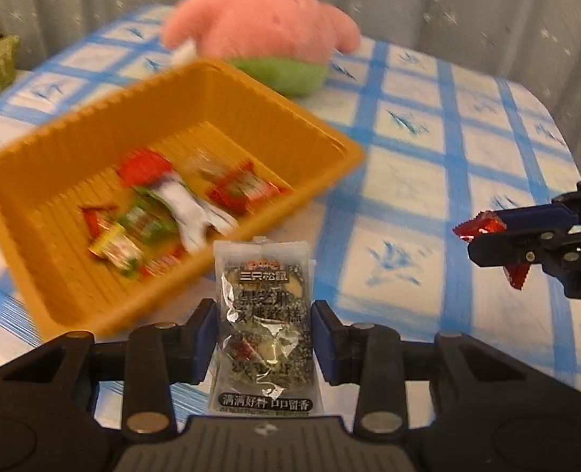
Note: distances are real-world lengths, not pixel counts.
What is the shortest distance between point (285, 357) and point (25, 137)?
303mm

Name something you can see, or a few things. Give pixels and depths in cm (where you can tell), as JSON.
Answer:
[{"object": "orange basket", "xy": [62, 172], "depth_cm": 32.6}, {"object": "pink plush star toy", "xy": [271, 7], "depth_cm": 36.9}, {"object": "clear black-and-grey snack packet", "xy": [265, 322]}]

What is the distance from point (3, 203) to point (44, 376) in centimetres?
26.4

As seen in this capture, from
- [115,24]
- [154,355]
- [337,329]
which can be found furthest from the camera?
[115,24]

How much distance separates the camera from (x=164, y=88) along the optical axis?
1.204 feet

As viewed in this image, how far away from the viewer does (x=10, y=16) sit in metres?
0.807

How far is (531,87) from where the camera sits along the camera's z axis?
0.658m

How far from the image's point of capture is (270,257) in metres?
0.165

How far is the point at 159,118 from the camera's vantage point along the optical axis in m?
0.378

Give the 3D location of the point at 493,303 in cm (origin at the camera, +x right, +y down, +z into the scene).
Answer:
(17.8, 6.1, 31.5)

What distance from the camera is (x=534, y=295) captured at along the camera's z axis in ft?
1.061

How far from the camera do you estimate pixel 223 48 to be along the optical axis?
389 mm

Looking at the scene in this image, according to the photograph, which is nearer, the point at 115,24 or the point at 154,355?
the point at 154,355

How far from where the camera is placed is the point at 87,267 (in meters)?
0.291

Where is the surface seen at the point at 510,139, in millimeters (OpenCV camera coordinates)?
(313, -130, 490)

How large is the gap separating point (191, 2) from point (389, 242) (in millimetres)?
319

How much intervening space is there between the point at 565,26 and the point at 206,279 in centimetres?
76.6

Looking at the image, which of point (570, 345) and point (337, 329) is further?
point (570, 345)
